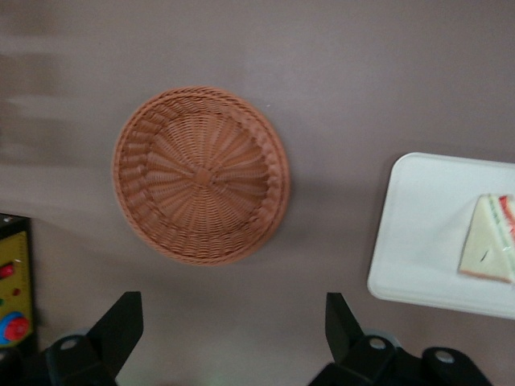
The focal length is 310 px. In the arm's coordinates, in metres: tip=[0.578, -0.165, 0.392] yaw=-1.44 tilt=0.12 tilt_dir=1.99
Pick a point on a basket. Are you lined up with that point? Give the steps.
Basket: pixel (201, 172)
Going straight down, the gripper lands at: (275, 186)
Error right in the image ≈ -0.131 m
Error up in the image ≈ 0.019 m
Image right, in the arm's axes = (cos(yaw), sin(yaw)) = (cos(-1.44), sin(-1.44)) = (0.130, -0.991)
Image up, in the arm's axes = (-sin(yaw), cos(yaw)) = (0.991, 0.130)
Move = error right × image right + error up × image up = -0.131 × (0.130, -0.991) + 0.019 × (0.991, 0.130) = (0.002, 0.132) m
Target = tip + move = (0.578, -0.165) + (0.002, 0.132) = (0.580, -0.033) m
Length of the move = √(0.002² + 0.132²) = 0.132 m
Lined up (within 0.02 m)? 0.132 ≥ 0.02, so no
